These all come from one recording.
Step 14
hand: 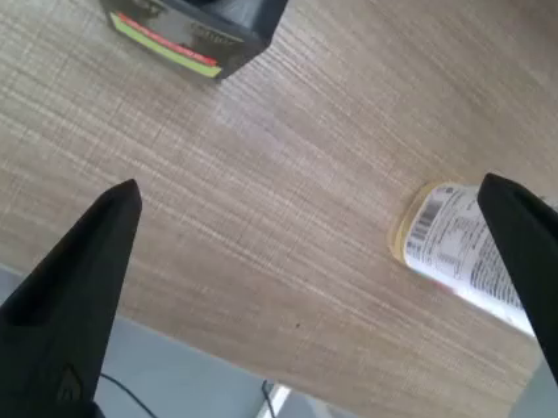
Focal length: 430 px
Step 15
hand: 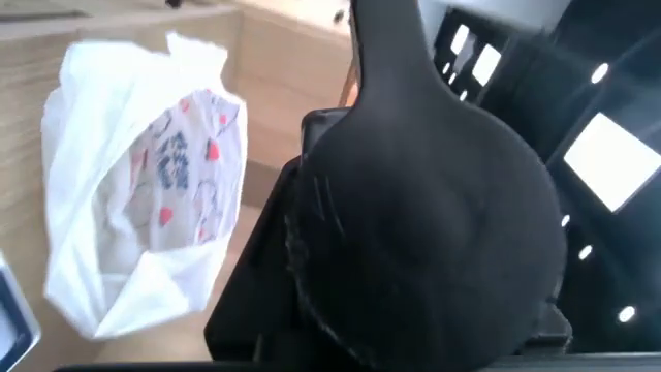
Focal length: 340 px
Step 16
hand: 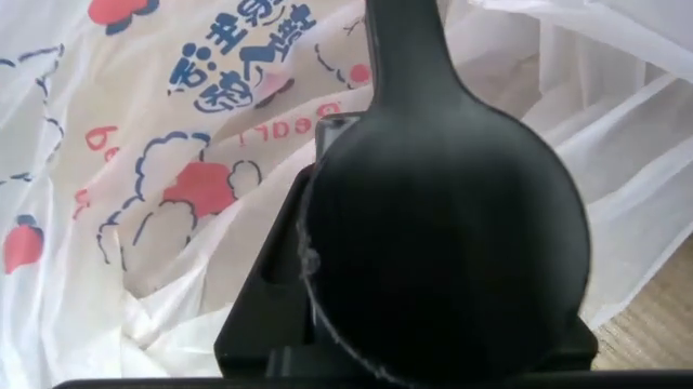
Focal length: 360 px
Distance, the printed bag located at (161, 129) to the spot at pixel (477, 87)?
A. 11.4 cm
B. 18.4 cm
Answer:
B
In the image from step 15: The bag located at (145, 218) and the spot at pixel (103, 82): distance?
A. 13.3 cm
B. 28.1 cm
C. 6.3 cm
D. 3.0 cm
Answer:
B
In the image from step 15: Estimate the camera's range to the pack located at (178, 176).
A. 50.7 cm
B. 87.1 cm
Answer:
A
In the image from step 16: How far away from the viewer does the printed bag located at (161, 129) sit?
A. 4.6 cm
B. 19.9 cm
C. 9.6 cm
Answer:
B
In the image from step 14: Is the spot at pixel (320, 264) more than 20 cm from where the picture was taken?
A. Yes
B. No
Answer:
A
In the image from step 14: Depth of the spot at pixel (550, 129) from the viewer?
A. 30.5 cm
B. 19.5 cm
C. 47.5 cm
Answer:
A
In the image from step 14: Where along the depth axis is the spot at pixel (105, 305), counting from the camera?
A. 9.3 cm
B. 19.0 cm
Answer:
A
